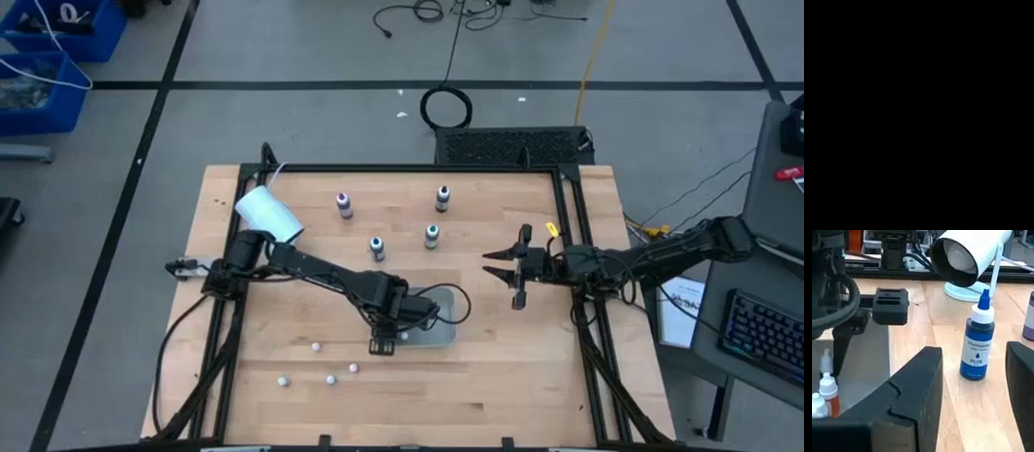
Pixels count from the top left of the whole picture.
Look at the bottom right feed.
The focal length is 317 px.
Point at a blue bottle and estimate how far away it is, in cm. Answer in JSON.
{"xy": [974, 349], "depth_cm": 36.9}
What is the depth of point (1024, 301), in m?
0.620
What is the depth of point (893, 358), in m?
0.410
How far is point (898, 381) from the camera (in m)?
0.074
